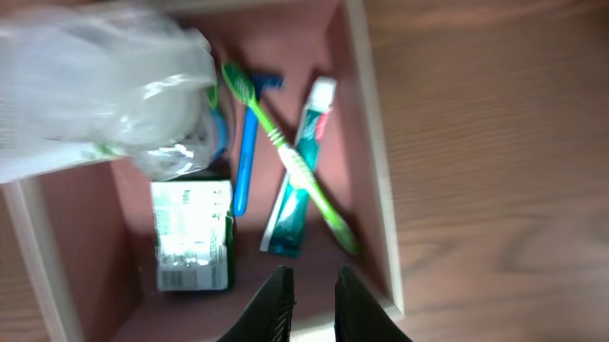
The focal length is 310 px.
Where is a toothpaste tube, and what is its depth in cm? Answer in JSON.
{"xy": [284, 233], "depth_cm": 25.4}
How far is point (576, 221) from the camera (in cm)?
28.5
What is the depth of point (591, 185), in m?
0.28
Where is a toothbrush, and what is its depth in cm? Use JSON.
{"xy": [235, 77], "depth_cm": 21.8}
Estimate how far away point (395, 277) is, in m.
0.18
